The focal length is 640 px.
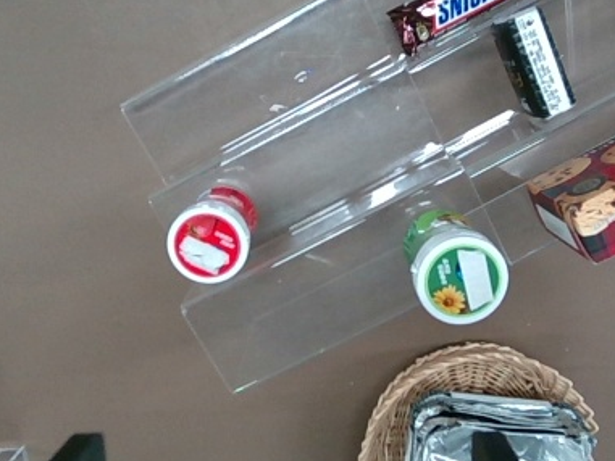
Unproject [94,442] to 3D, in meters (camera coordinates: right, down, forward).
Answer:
(-0.044, 0.044, 0.135)

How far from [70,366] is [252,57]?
348 mm

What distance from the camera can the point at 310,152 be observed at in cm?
57.6

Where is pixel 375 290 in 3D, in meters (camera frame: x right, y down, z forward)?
(0.055, 0.049, 0.520)

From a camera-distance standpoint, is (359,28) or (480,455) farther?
(359,28)

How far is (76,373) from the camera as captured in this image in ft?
2.102

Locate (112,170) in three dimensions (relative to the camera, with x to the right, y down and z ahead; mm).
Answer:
(-176, -55, 587)

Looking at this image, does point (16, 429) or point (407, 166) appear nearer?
point (407, 166)

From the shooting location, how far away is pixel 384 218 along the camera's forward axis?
55.2 cm

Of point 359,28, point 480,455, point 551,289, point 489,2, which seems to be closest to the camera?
point 480,455

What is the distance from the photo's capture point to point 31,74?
22.32 inches

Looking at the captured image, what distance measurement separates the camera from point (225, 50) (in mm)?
555

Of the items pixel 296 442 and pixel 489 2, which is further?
pixel 296 442

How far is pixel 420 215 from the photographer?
1.466 feet

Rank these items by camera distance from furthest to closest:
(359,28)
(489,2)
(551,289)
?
(551,289) → (359,28) → (489,2)

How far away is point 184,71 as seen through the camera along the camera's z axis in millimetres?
560

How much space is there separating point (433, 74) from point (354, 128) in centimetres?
8.5

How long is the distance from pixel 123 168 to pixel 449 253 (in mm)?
340

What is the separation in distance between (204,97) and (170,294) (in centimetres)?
18.9

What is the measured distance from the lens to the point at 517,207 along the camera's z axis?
497 mm

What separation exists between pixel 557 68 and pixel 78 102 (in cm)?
40.0

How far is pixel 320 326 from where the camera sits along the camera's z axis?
1.706ft

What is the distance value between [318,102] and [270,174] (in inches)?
3.09
